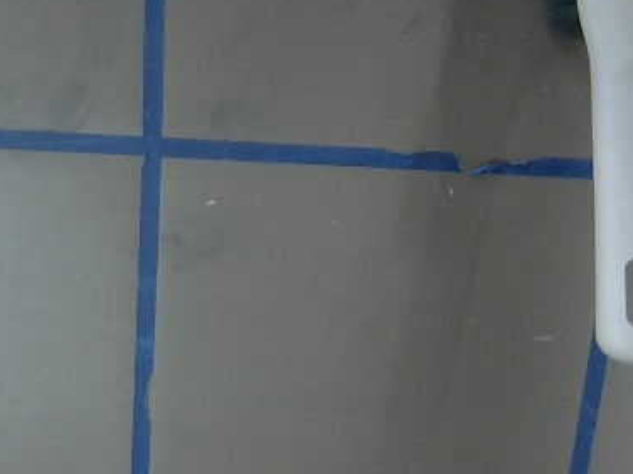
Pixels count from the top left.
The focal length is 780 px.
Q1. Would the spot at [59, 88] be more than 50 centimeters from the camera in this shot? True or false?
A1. false

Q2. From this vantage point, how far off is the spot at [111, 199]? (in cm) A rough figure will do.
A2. 39 centimeters

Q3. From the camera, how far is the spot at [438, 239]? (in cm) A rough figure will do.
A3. 41 centimeters

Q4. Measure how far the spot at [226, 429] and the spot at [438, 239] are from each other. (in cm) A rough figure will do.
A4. 15 centimeters

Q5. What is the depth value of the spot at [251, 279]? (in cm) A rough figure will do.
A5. 40 centimeters

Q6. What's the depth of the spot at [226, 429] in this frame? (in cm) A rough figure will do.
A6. 42 centimeters

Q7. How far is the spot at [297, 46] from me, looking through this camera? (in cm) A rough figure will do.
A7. 38 centimeters

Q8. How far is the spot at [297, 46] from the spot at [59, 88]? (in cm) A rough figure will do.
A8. 12 centimeters

